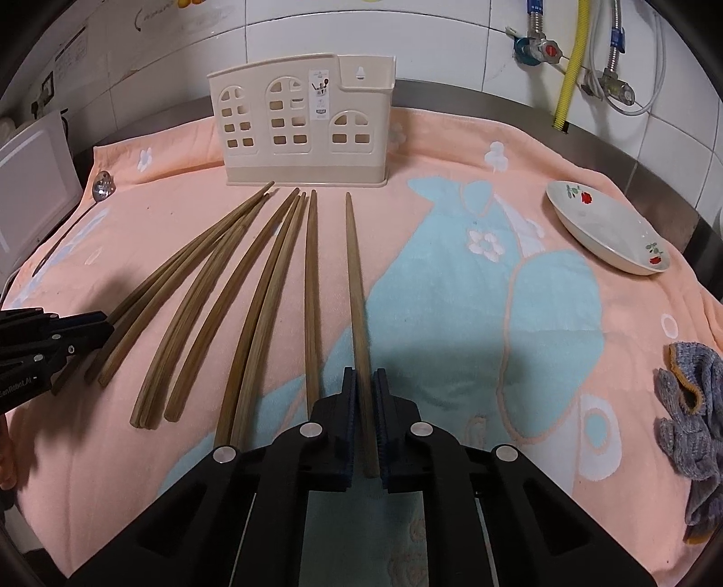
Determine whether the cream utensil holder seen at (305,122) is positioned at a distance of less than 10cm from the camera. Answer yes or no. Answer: no
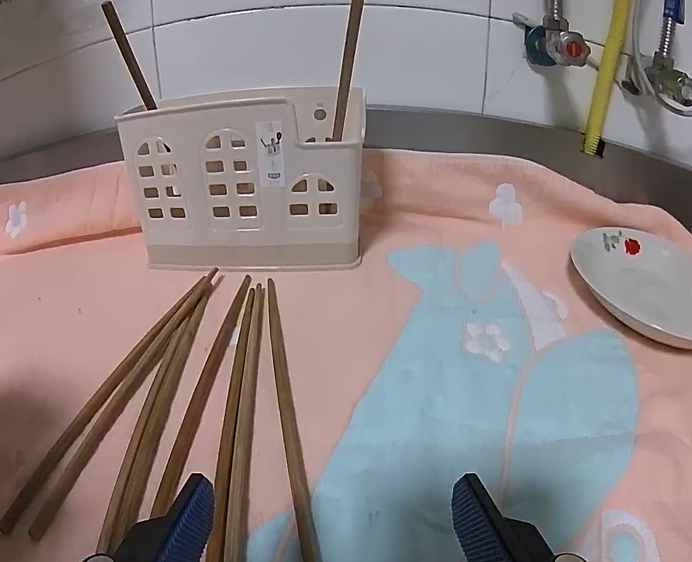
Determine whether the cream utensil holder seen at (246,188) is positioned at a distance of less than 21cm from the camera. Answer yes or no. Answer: no
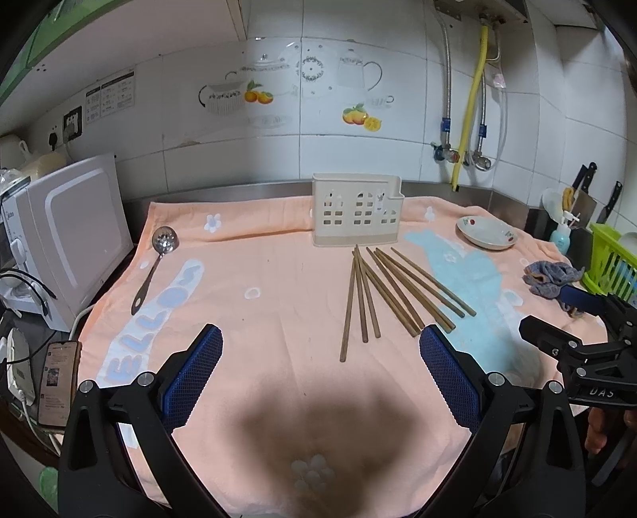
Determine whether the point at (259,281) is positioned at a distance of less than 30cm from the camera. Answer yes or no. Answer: no
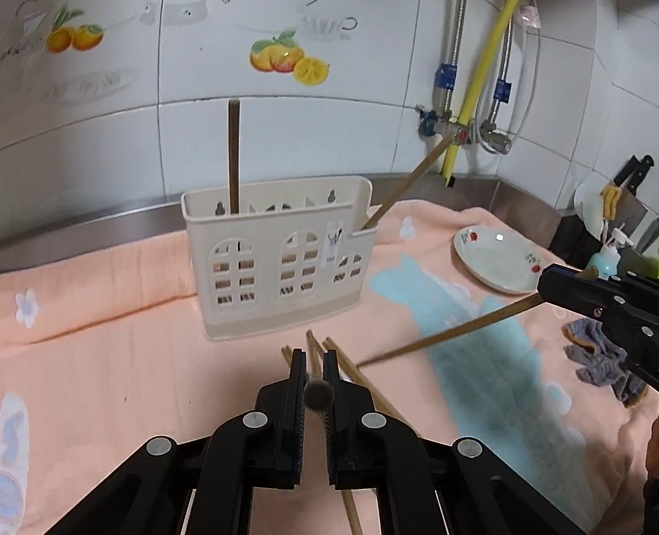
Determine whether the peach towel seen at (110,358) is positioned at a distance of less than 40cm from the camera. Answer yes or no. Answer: yes
